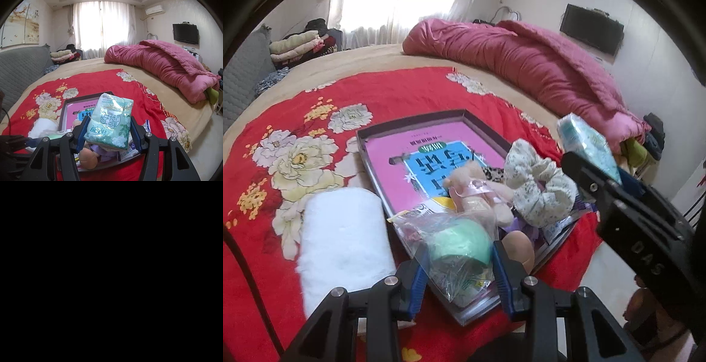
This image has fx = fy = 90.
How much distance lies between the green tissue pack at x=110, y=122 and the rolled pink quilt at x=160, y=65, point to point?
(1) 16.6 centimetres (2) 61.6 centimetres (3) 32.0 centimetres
2

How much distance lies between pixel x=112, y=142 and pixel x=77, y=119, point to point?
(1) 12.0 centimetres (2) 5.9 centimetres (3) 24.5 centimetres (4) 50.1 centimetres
3

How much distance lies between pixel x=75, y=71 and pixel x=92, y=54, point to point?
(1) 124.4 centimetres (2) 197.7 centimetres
2

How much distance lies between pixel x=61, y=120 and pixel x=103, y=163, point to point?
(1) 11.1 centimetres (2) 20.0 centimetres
2

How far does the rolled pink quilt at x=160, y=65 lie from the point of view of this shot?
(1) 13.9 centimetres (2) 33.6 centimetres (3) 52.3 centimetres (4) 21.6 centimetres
3

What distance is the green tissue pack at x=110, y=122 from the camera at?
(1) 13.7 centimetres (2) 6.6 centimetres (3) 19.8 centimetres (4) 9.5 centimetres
4

